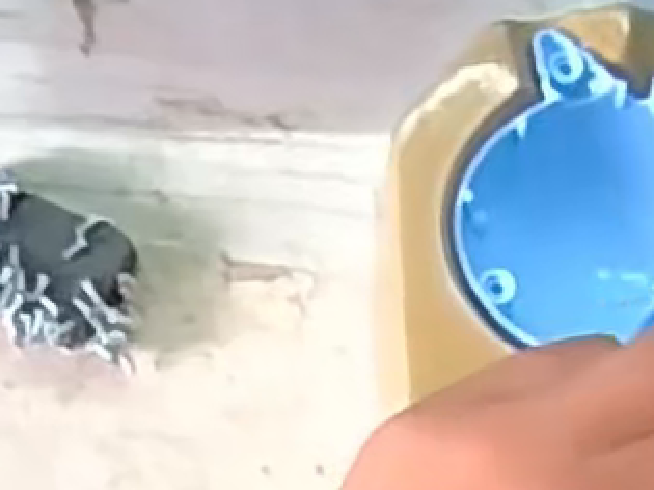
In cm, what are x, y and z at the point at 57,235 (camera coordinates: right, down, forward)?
(-6.0, -0.2, 33.3)

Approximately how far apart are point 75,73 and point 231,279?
0.215 ft

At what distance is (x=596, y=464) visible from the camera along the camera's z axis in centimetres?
20.3

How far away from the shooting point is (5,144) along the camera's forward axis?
1.169 feet

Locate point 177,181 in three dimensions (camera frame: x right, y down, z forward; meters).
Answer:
(-0.035, -0.015, 0.351)

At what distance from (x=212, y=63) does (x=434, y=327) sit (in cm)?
11.0

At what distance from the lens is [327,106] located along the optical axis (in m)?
0.355

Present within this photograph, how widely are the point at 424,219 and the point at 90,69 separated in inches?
4.42

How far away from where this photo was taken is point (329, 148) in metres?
0.352

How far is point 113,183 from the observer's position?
0.351 m

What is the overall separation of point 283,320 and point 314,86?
5.9cm

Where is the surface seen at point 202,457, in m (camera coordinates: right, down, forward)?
(-0.027, 0.047, 0.330)

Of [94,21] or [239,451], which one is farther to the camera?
[94,21]

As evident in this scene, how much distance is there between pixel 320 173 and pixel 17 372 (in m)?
0.083

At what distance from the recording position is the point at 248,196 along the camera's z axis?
1.146 ft

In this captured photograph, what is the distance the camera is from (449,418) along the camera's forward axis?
223 millimetres

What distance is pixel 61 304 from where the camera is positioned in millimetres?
327

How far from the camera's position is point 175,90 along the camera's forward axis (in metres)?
0.359

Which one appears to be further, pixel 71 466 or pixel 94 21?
pixel 94 21

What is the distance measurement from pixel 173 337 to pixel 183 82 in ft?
0.209
